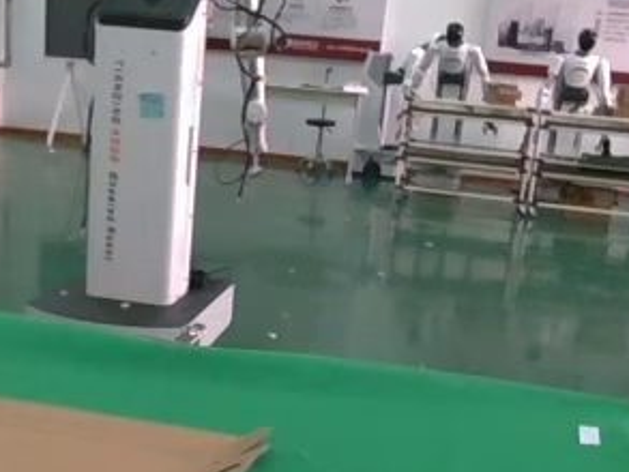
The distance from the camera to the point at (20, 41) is 7.06 metres.
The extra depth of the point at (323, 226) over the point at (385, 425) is 4.46 metres.
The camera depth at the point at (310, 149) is 6.78 metres.
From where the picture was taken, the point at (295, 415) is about 0.69 metres away.
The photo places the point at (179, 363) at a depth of 0.78 metres.
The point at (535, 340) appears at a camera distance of 3.47 metres.
